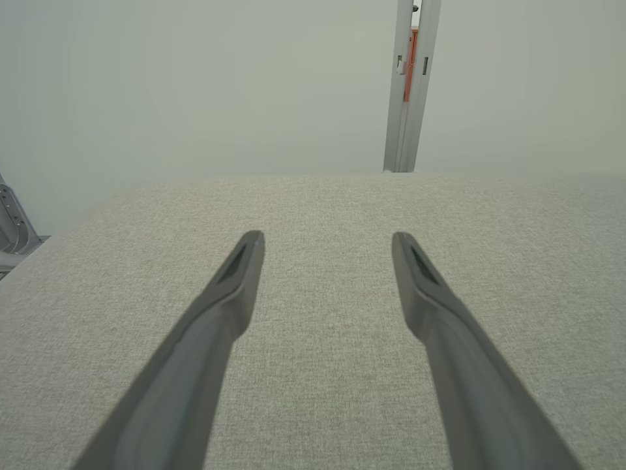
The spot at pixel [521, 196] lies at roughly 39.3 centimeters from the camera.
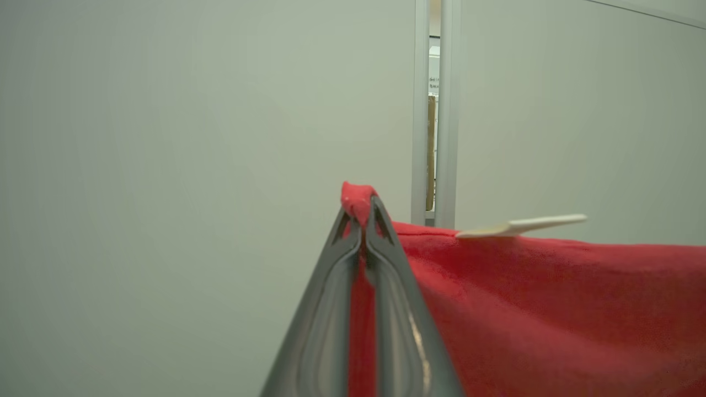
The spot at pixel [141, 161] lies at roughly 47.5 centimeters from the camera.
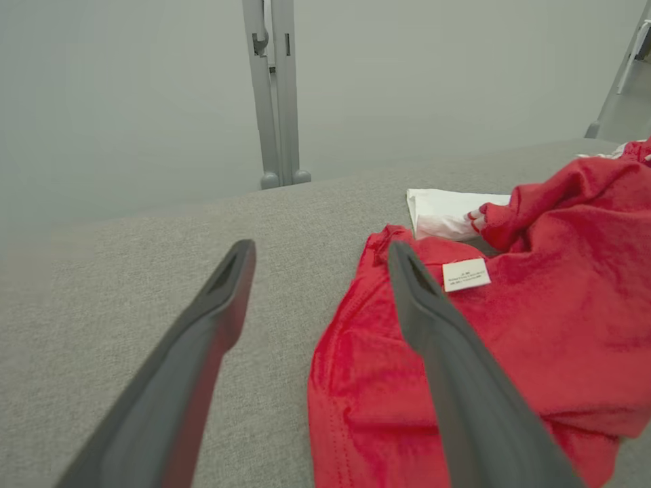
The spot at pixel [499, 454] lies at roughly 5.4 centimeters from the camera.
